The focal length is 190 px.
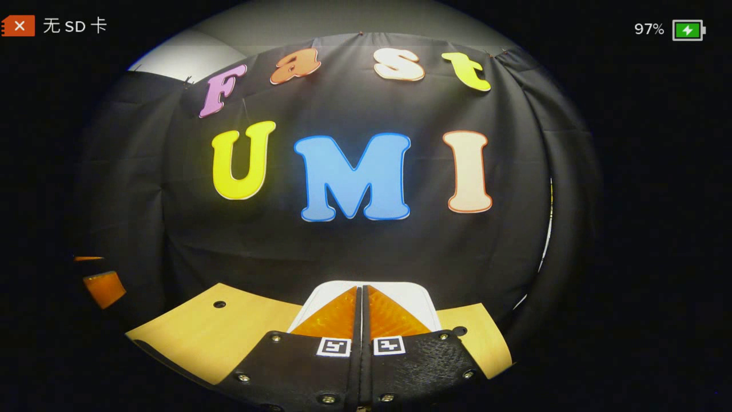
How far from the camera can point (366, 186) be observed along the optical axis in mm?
531

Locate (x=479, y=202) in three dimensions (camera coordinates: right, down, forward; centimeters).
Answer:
(38.3, -2.8, 51.8)

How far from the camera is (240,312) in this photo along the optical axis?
1.426 ft

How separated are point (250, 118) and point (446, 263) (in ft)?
2.976

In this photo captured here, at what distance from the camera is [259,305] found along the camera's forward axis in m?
0.504

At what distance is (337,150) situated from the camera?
1.695 feet

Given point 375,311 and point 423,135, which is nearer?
point 375,311

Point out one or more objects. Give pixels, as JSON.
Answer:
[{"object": "bin lid", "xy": [417, 298]}, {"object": "desk", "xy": [211, 337]}]

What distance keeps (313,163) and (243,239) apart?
40.5 centimetres

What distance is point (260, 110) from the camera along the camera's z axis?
48.5cm

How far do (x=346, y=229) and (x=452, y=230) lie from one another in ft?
1.112

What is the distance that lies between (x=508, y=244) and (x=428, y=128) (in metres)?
0.552

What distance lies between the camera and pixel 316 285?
1.922ft

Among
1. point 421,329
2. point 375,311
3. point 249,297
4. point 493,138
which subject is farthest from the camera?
point 249,297

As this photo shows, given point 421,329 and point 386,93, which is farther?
point 386,93

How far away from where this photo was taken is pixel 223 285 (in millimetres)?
570

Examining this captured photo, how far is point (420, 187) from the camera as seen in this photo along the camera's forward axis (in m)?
0.527

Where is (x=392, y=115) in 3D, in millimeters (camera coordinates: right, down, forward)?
(90, -335, 497)
